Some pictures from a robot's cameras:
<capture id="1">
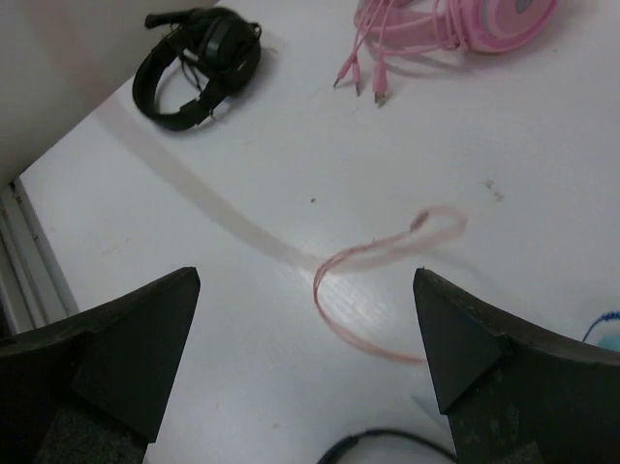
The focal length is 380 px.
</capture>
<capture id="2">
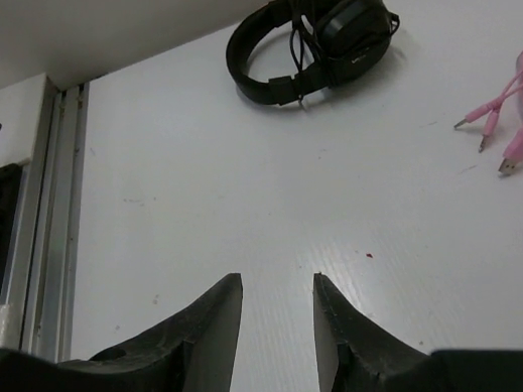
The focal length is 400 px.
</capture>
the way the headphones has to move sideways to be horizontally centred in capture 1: right.
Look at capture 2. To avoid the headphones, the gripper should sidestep left.
